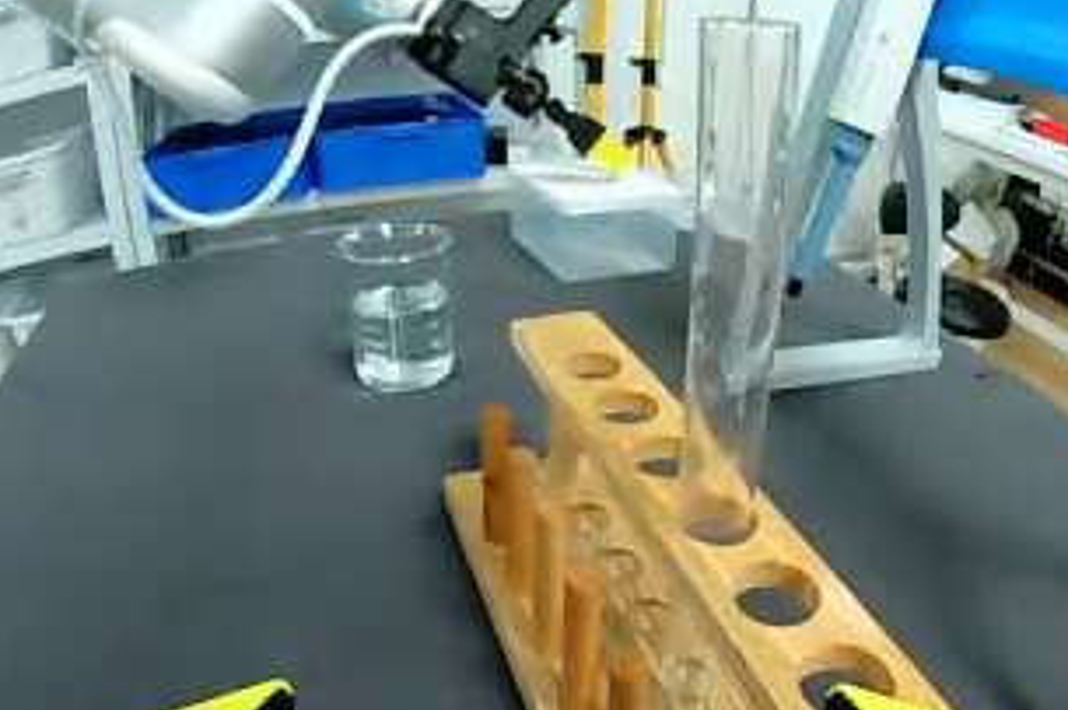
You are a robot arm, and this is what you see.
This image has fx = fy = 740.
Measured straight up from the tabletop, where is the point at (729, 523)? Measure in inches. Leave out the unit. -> 3.5
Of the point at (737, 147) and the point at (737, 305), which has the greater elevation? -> point at (737, 147)
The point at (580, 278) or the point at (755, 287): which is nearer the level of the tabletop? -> point at (580, 278)
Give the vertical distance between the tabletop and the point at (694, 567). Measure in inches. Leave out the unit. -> 3.3
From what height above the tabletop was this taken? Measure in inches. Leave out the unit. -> 8.3
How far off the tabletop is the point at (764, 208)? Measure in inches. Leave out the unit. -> 6.7
